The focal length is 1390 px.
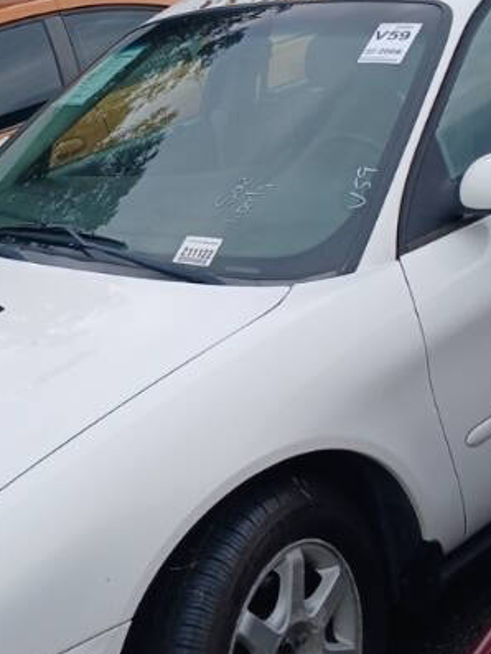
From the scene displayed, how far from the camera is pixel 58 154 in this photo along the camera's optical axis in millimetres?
3657

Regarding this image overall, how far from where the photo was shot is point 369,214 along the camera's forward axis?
2959 mm

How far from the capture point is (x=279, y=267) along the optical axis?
9.55 ft

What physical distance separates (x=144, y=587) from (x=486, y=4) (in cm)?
170

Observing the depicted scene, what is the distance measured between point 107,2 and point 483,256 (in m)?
3.24

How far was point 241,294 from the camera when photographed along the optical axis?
2.82 metres

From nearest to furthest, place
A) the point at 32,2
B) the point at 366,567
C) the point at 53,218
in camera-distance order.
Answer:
the point at 366,567 → the point at 53,218 → the point at 32,2

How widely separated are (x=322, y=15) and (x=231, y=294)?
3.18ft

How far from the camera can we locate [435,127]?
3110mm

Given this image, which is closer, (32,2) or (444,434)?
(444,434)

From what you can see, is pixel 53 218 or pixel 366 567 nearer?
pixel 366 567

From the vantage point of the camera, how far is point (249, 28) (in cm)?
359

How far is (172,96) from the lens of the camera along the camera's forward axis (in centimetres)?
358

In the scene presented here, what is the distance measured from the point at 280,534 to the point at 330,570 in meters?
0.20

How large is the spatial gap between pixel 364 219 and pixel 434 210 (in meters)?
0.16

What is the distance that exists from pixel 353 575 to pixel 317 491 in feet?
0.69

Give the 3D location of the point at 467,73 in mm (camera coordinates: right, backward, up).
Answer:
(513, -3243, 588)

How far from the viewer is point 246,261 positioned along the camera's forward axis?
116 inches

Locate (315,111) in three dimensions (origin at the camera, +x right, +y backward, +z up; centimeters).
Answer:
(17, -328, 51)

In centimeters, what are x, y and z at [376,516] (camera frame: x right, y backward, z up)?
(26, -293, -38)

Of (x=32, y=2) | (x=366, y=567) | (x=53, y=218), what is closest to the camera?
(x=366, y=567)

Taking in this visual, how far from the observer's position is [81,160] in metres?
3.57

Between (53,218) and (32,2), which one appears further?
(32,2)
